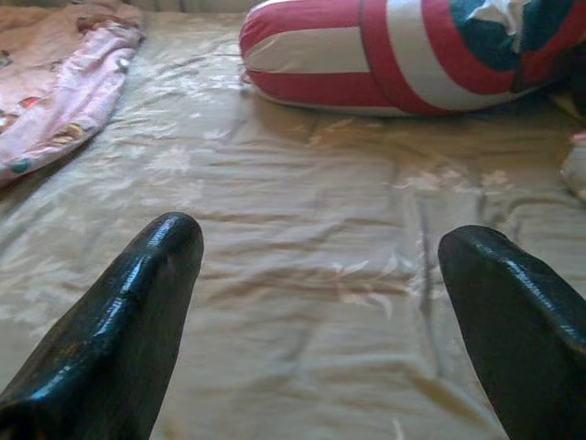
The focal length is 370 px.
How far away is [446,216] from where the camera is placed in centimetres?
52.4

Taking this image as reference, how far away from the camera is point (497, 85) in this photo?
0.64 meters

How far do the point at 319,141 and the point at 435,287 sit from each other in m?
0.36

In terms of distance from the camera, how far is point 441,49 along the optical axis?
606mm

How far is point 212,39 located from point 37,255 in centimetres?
87.0

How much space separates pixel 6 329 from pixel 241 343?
0.25m

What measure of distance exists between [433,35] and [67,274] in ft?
2.12

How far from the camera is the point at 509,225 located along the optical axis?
0.52 metres

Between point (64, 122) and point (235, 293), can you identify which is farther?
point (64, 122)

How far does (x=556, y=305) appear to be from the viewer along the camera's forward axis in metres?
0.06

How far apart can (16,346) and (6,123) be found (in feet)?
1.67

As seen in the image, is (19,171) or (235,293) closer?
(235,293)

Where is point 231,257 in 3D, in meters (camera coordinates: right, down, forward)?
(-0.080, 0.047, 0.469)

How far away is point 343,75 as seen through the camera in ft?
2.16

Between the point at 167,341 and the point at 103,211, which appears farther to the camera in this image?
the point at 103,211

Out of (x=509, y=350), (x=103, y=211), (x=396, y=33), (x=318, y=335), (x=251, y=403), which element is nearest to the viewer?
(x=509, y=350)

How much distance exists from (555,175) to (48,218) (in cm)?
77.4

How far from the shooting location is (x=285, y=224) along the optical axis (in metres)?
0.52

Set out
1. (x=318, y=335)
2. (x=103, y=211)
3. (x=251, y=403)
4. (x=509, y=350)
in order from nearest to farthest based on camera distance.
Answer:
(x=509, y=350), (x=251, y=403), (x=318, y=335), (x=103, y=211)

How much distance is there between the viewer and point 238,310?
41.0 cm

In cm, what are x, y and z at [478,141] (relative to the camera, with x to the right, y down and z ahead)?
(33.5, -14.3, 66.8)

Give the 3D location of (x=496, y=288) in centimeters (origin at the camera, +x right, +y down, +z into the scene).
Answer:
(4.2, 1.4, 7.6)

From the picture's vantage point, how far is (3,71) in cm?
85.5
